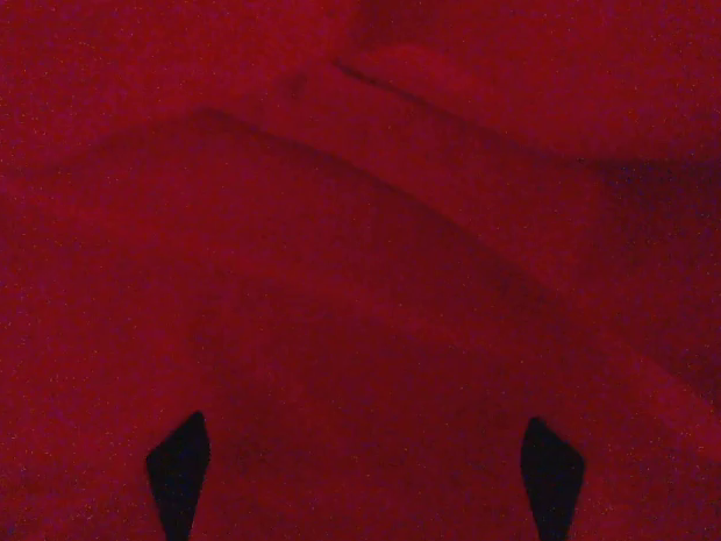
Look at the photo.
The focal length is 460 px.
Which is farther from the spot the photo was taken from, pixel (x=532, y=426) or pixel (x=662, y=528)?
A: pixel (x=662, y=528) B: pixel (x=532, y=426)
B: pixel (x=532, y=426)
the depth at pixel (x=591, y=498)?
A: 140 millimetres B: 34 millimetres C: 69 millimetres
C: 69 millimetres
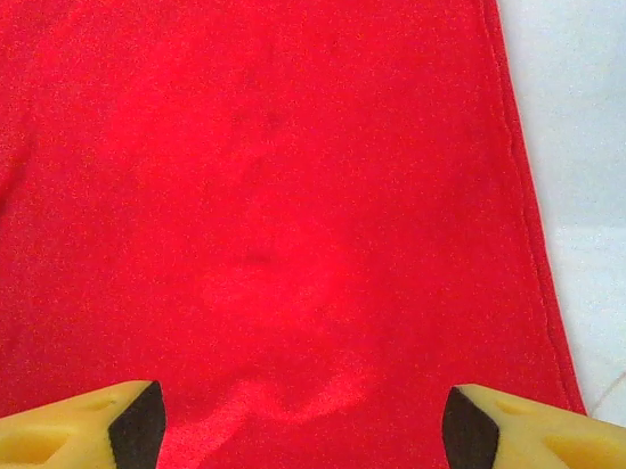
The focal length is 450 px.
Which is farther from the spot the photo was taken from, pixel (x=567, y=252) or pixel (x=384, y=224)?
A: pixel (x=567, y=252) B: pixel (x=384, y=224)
B: pixel (x=384, y=224)
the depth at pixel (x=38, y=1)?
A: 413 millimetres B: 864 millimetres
A: 413 millimetres
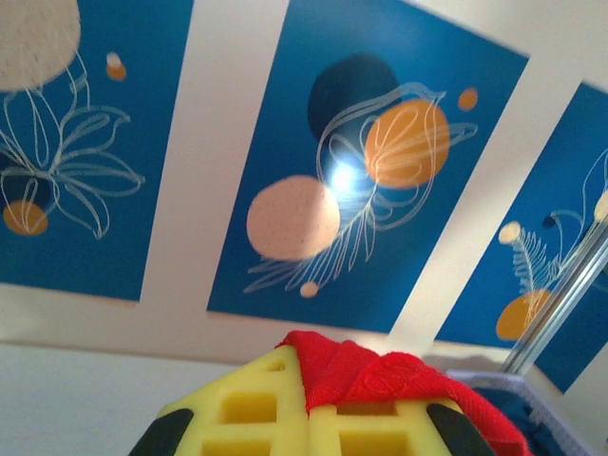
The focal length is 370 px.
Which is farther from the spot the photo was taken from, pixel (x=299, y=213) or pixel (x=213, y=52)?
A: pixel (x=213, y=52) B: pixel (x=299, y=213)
B: pixel (x=299, y=213)
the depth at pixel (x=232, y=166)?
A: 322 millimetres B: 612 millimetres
B: 612 millimetres
